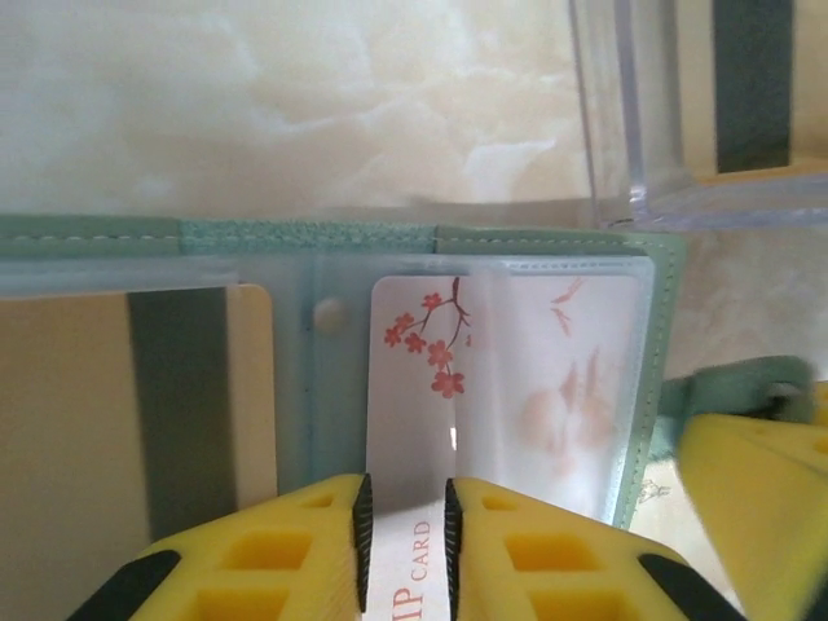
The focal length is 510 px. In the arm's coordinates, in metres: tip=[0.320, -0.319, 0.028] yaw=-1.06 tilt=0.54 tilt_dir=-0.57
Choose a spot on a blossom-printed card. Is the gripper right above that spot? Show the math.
Blossom-printed card: pixel (505, 374)
Where the gripper would land: (406, 497)
Error right in the picture: about 0.019 m
Error up in the picture: about 0.021 m
Picture right, in the arm's axes = (cos(yaw), sin(yaw)) = (cos(-1.06), sin(-1.06)) = (0.489, -0.872)
Picture up, in the arm's axes = (-sin(yaw), cos(yaw)) = (0.872, 0.489)
Move = error right * picture right + error up * picture up = 0.019 * (0.489, -0.872) + 0.021 * (0.872, 0.489) = (0.028, -0.006) m
Goal = tip + move = (0.320, -0.319) + (0.028, -0.006) = (0.348, -0.325) m
Distance to move = sqrt(0.028^2 + (-0.006)^2) = 0.029 m
Lined up (within 0.02 m)? 0.029 >= 0.02, so no
